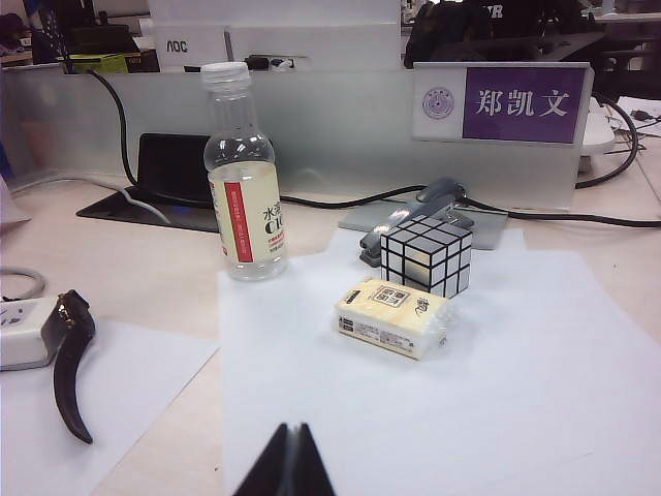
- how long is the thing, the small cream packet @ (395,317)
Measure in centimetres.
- roughly 8.7 centimetres
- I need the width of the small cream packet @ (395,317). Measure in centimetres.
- roughly 5.4 centimetres
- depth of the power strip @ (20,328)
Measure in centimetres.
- roughly 36.7 centimetres
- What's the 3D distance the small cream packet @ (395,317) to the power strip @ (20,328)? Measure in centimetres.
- roughly 29.1 centimetres
